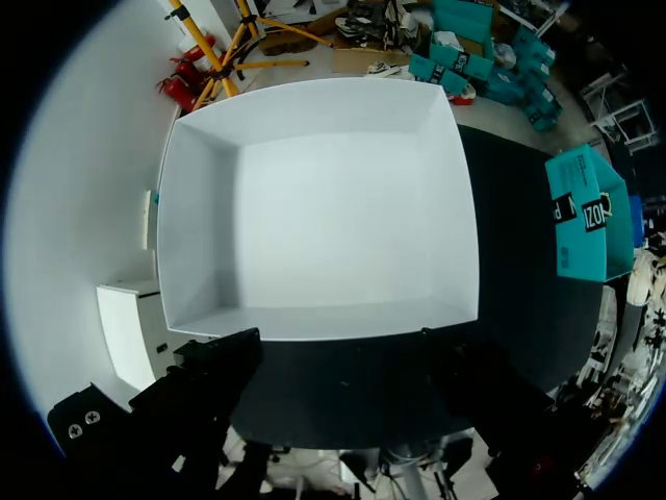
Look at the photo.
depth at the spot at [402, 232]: 13 inches
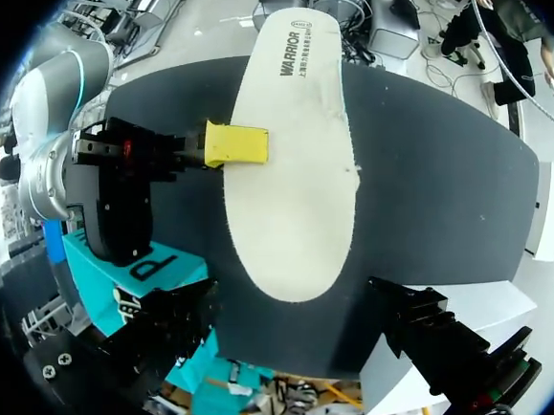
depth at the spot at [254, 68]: 5 inches
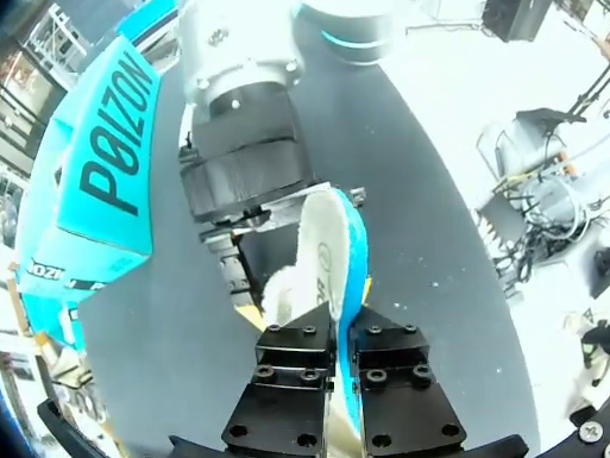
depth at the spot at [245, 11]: 5 inches
